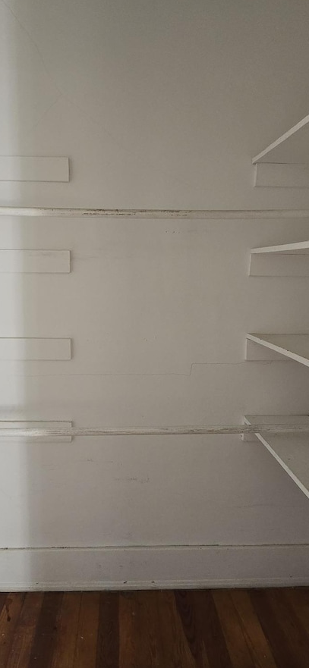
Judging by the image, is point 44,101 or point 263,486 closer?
point 44,101

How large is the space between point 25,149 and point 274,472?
1667 millimetres

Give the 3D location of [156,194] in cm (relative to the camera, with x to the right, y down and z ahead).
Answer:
(0, -54, 172)

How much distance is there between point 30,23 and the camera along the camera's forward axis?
1583mm

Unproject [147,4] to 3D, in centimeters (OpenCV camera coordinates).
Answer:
(-3, -122, 162)

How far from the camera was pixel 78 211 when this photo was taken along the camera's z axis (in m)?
1.51

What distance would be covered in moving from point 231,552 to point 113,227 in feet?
4.82

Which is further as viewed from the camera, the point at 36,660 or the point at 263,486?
the point at 263,486

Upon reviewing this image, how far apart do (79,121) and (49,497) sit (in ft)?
4.99

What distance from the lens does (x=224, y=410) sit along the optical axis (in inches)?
74.3

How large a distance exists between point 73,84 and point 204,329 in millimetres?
1065

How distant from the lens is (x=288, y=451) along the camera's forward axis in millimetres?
1714

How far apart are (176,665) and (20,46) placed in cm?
230

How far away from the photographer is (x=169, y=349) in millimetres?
1819

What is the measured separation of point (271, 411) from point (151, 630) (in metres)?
0.98

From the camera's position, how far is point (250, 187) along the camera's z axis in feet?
5.79

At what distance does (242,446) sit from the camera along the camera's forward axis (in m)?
1.91

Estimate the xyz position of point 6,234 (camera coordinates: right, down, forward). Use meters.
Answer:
(-0.58, -0.39, 1.69)

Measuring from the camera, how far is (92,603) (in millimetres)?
1841

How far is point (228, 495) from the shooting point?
194 cm
